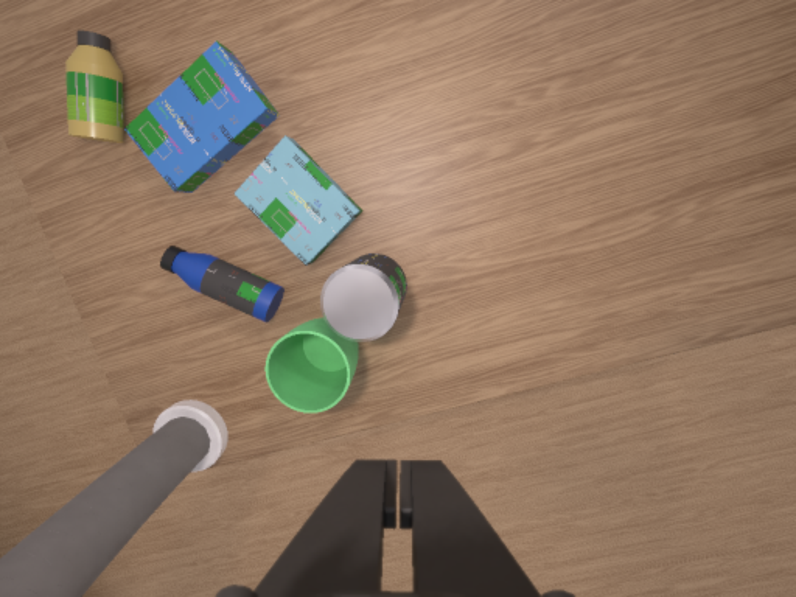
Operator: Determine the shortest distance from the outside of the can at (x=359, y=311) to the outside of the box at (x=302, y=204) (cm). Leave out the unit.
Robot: 3.2
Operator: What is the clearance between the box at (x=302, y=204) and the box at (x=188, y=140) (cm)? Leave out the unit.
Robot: 2.8
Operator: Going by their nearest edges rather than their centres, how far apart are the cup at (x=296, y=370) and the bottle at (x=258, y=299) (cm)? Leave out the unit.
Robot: 3.4
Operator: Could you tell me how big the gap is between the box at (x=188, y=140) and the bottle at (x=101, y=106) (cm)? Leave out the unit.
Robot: 1.5
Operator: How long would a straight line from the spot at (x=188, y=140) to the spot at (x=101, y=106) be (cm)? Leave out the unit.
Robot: 9.6
